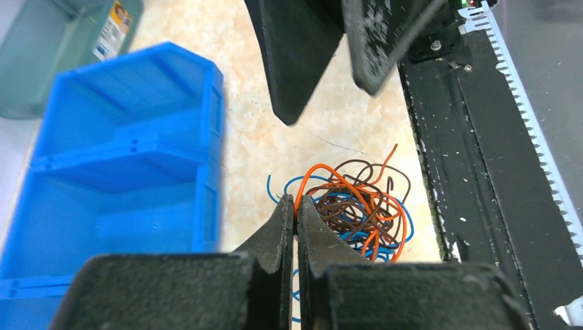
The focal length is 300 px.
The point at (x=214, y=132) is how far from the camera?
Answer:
41.5 centimetres
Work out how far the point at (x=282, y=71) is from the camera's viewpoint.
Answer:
15.1 centimetres
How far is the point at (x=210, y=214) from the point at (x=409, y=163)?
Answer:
25.7 centimetres
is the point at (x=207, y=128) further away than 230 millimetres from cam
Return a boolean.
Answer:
true
